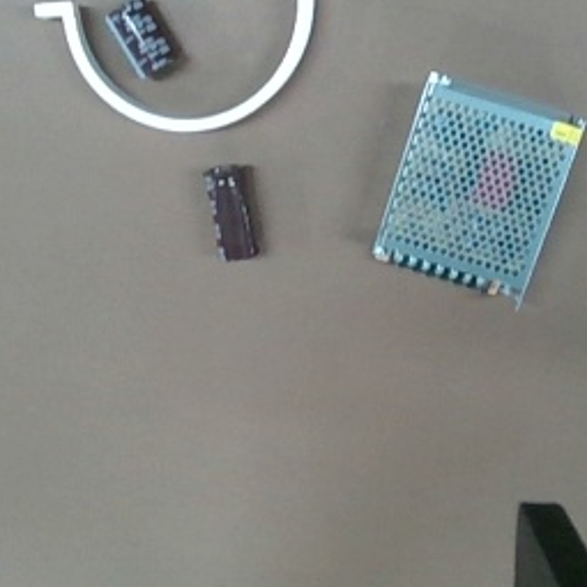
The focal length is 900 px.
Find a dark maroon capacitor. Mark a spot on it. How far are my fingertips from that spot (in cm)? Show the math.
Where the fingertips would meet: pixel (252, 552), depth ≈ 16.4 cm
Dark maroon capacitor: pixel (231, 215), depth ≈ 59.7 cm
Forward = object depth - fingertip depth = 59.7 - 16.4 = 43.3 cm
Right of the fingertips ≈ -4.1 cm
Down from the fingertips ≈ -6.2 cm
Total distance = √(forward² + right² + down²) = √(43.3² + (-4.1)² + (-6.2)²) = 43.9 cm
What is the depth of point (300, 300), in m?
0.626
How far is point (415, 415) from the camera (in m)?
0.638
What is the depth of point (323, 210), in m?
0.613
